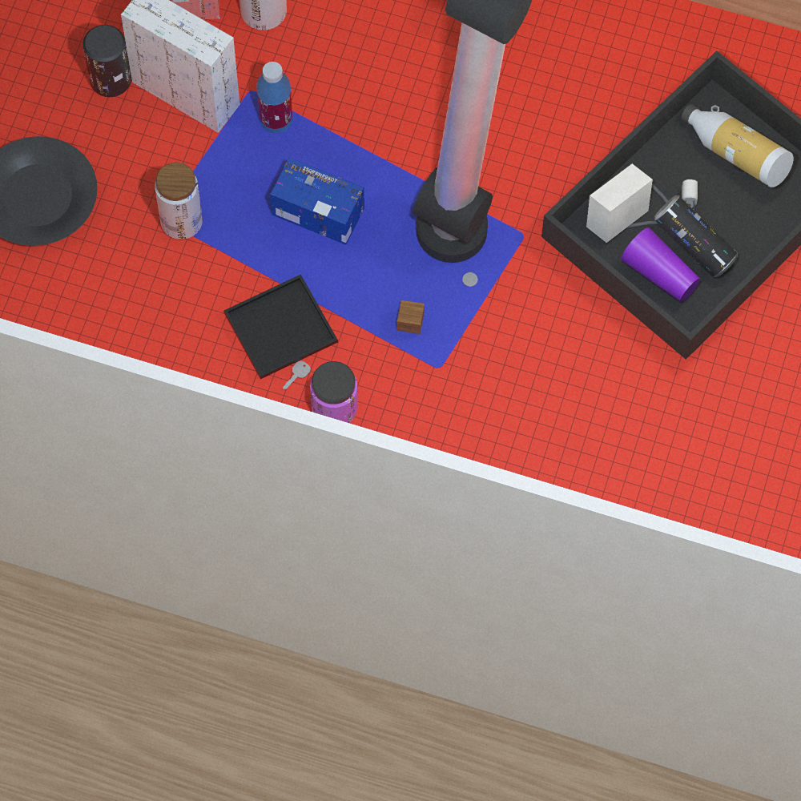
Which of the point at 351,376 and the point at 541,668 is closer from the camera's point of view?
the point at 351,376

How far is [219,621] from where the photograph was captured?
486.8cm

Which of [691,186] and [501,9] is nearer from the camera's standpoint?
[501,9]

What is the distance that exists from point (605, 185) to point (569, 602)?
65.3 centimetres

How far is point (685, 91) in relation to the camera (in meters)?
4.48

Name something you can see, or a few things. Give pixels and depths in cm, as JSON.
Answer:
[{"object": "key", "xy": [298, 372], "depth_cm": 435.5}, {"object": "plate", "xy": [44, 191], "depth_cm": 447.1}]

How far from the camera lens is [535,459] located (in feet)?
14.13

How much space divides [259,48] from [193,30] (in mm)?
251

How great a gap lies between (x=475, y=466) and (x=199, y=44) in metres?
0.88

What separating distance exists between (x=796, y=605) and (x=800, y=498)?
0.38 metres

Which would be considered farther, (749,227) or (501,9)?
(749,227)

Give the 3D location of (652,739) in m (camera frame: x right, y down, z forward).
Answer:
(0.413, 0.556, 4.696)

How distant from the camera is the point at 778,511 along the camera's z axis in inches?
168.35

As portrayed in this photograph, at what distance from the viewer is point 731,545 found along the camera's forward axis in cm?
383.3

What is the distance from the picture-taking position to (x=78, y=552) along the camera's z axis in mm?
4761

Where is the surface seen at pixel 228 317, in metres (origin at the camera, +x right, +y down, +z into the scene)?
(-0.263, -0.127, 4.381)

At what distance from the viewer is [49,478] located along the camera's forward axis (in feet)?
14.62

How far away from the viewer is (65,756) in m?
4.81
